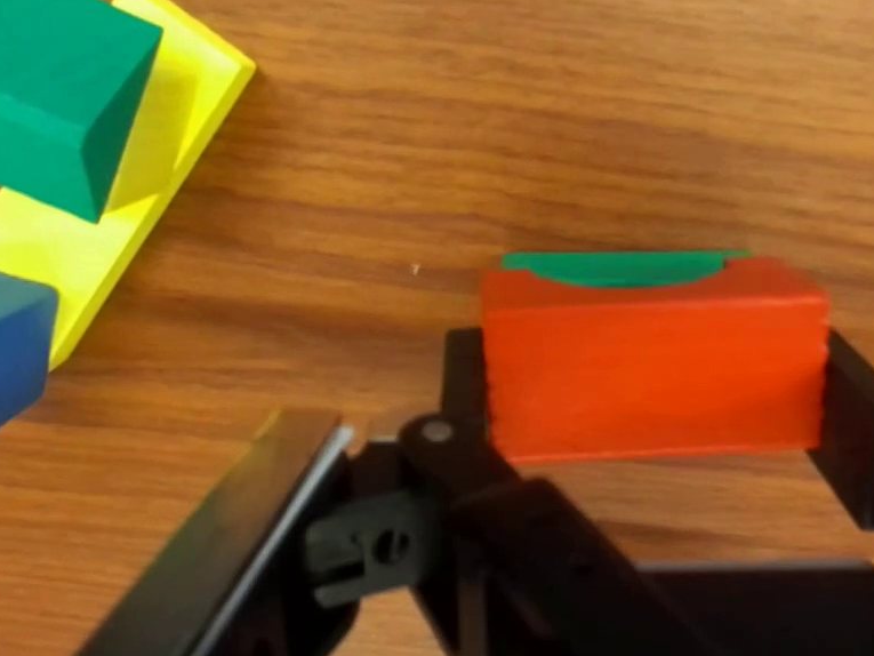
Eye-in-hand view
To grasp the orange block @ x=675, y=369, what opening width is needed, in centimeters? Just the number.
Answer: 3.0
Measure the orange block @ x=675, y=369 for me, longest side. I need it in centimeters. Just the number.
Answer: 6.0
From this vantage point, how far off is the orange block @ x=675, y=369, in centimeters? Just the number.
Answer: 14.8
